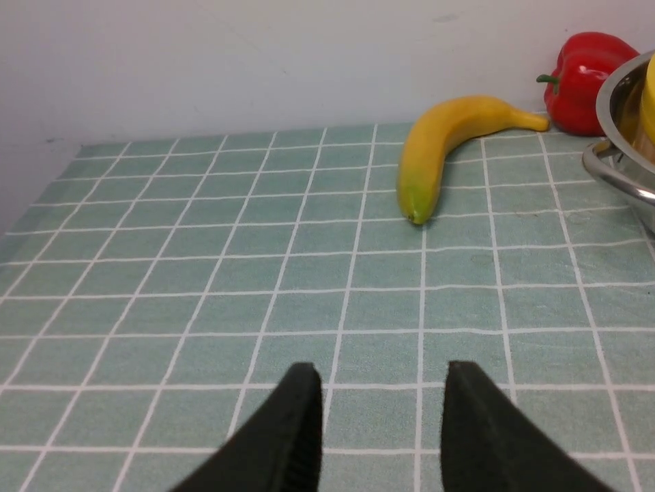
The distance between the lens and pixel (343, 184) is 49.6 cm.
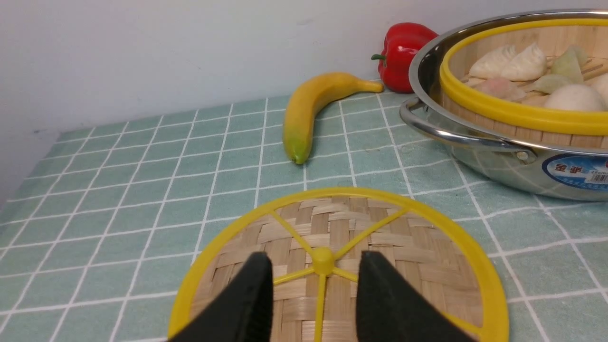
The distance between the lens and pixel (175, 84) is 57.2 cm.
